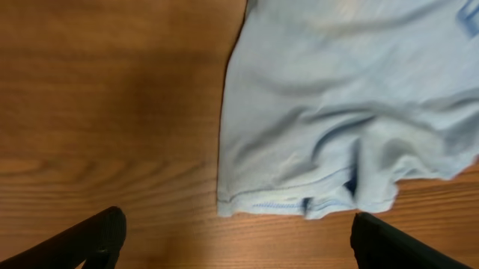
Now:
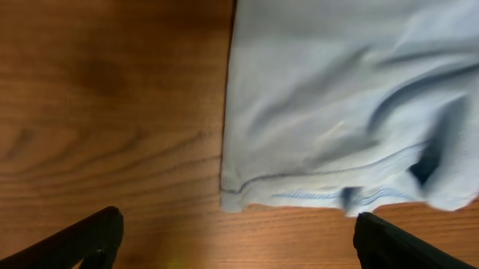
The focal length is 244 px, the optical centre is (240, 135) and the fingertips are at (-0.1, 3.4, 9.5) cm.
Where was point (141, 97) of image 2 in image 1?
[167, 140]
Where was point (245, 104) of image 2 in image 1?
[231, 143]
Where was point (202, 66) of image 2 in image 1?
[204, 121]
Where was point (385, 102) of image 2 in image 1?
[320, 141]
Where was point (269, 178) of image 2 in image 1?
[250, 192]
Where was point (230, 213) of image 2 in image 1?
[224, 218]
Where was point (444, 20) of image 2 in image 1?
[343, 94]
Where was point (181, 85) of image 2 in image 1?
[191, 133]
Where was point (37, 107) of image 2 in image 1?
[101, 147]
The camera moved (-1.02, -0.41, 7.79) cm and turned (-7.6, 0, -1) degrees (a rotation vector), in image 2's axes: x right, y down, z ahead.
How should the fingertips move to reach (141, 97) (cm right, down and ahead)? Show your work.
Same point in image 1: (167, 140)
Lens distortion: small
Without the rotation = (167, 140) rotated by (7.6, 0, 1) degrees = (167, 106)
Disparity in x = 167 - 141 = 26 px
Pixels from centre = 167 - 240 = -73 px
Depth = (focal length * move right - pixels from centre * move ahead) / disparity = (244 * (-1.02) - (-73) * 7.79) / 26 = (-248.88 - (-568.67)) / 26 = 319.79 / 26 = 12.3 cm
Right of the camera = (x - centre x) * depth / focal length = (141 - 240) * 12.3 / 244 = -5.0 cm
Down from the camera = (y - centre y) * depth / focal length = (97 - 135) * 12.3 / 244 = -1.9 cm
From the fingertips = (right, down, depth) - fingertips = (-5.0, -1.9, 12.3) - (-0.1, 3.4, 9.5) = (-4.9, -5.3, 2.8) cm
Would closing now pinch that exact spot? no
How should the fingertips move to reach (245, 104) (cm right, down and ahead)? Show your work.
Same point in image 1: (231, 143)
Lens distortion: small
Without the rotation = (231, 143) rotated by (7.6, 0, 1) degrees = (231, 110)
Disparity in x = 231 - 245 = -14 px
Pixels from centre = 231 - 240 = -9 px
Depth = (focal length * move right - pixels from centre * move ahead) / disparity = (244 * (-1.02) - (-9) * 7.79) / (-14) = (-248.88 - (-70.11)) / (-14) = -178.77 / (-14) = 12.8 cm
Right of the camera = (x - centre x) * depth / focal length = (245 - 240) * 12.8 / 244 = 0.3 cm
Down from the camera = (y - centre y) * depth / focal length = (104 - 135) * 12.8 / 244 = -1.6 cm
From the fingertips = (right, down, depth) - fingertips = (0.3, -1.6, 12.8) - (-0.1, 3.4, 9.5) = (0.4, -5.0, 3.3) cm
Would closing now pinch that exact spot? no
